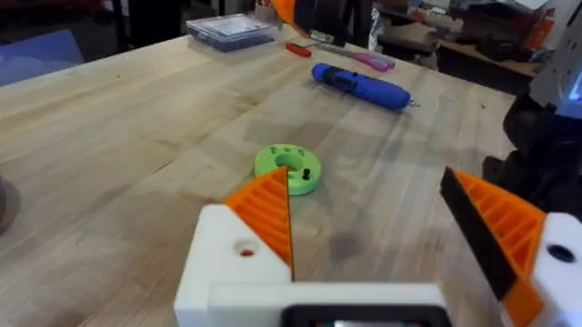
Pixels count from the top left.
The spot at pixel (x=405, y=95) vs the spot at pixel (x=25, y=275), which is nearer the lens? The spot at pixel (x=25, y=275).
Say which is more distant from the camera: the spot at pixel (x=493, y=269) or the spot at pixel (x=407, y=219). The spot at pixel (x=407, y=219).
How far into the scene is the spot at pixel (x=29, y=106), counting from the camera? 474 millimeters.
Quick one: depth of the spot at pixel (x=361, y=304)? 118 millimeters.
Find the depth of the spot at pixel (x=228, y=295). 125 millimeters.
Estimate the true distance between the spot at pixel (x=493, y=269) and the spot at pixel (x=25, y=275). 343 millimeters.
